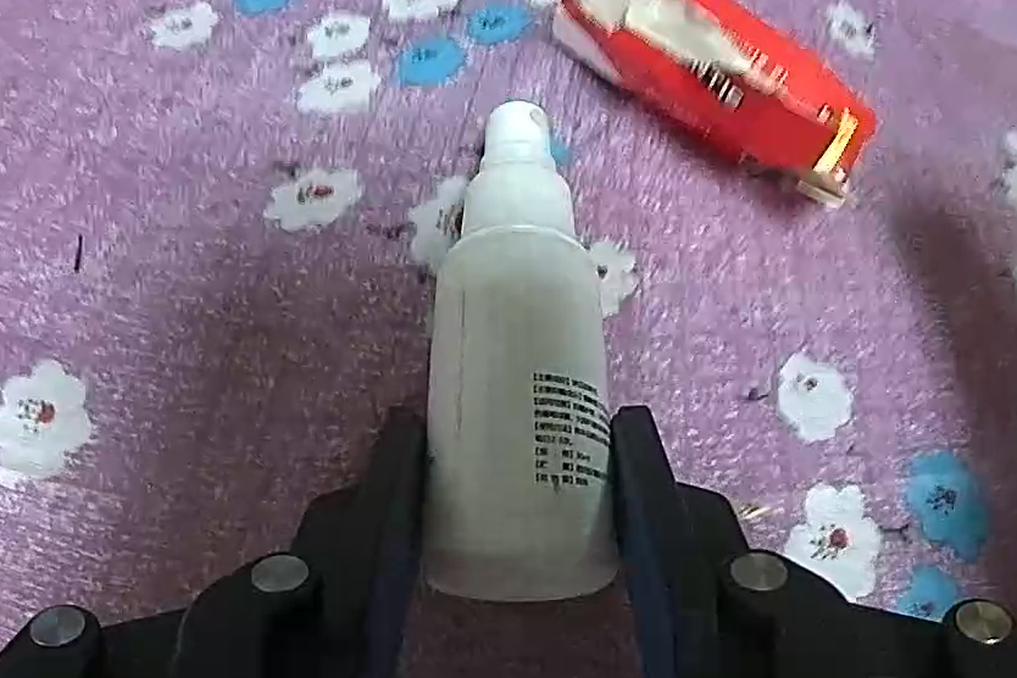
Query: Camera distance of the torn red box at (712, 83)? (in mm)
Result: Depth: 164 mm.
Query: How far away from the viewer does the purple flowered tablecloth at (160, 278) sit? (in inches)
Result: I'd estimate 5.7 in.
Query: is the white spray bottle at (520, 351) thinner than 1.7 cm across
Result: No
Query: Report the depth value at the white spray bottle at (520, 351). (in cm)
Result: 11.4 cm or so.
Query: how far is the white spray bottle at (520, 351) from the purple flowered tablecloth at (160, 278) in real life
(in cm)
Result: I'd say 8.3 cm.
